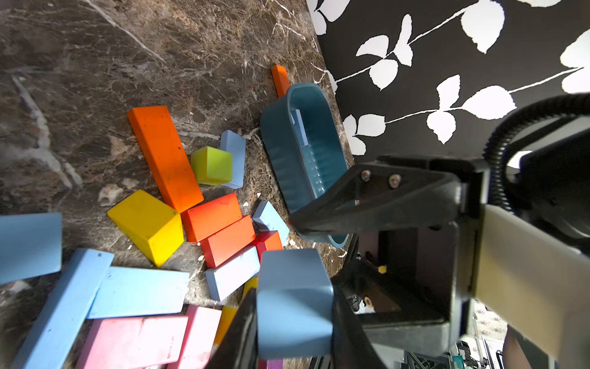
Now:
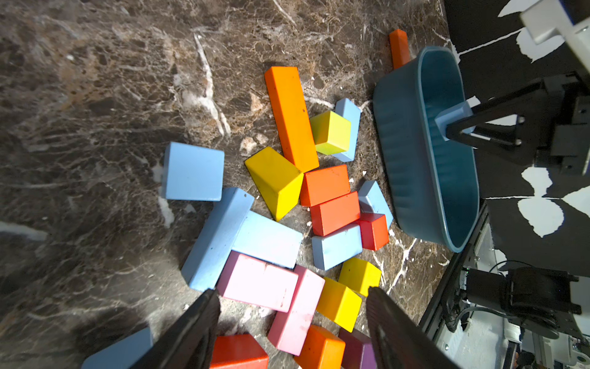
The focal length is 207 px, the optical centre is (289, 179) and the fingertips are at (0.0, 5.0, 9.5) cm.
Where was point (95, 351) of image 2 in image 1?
out of view
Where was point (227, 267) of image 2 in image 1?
[86, 340]
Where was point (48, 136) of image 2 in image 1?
out of view
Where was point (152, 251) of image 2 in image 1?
out of view
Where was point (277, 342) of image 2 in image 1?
out of view
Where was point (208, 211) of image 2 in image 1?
[53, 281]
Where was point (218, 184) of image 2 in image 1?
[56, 252]
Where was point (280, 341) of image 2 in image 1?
out of view
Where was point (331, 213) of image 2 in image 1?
[222, 243]
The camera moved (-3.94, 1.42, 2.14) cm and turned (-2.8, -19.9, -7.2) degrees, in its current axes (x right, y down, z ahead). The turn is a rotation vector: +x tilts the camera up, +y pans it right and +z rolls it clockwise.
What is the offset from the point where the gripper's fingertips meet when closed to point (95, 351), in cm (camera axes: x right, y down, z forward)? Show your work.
Match in image 1: out of view, so can't triangulate
Depth ≈ 11.1 cm
Right of the camera ≈ -10.4 cm
Down from the camera ≈ 8.7 cm
From the fingertips = (right, down, depth) − fingertips = (-10.4, 8.7, 11.1) − (0.0, 5.0, 9.5) = (-10.4, 3.7, 1.6) cm
Between the fingers? no
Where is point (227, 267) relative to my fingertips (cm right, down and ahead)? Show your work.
Match in image 1: (86, 340)
Lens distortion: small
With the camera's turn undone = (86, 340) rotated by (2.8, 19.9, 7.2) degrees = (186, 275)
Parallax in x = 186 − 227 = -41 px
Pixels from centre = 186 − 289 = -103 px
Depth = (focal length × move right − pixels from centre × move ahead) ÷ parallax = (207 × (-3.94) − (-103) × 2.14) ÷ (-41) = (-815.58 − (-220.42)) ÷ (-41) = -595.16 ÷ (-41) = 14.5 cm
Right of the camera ≈ -4.4 cm
Down from the camera ≈ 5.8 cm
From the fingertips = (right, down, depth) − fingertips = (-4.4, 5.8, 14.5) − (0.0, 5.0, 9.5) = (-4.4, 0.8, 5.0) cm
Between the fingers? no
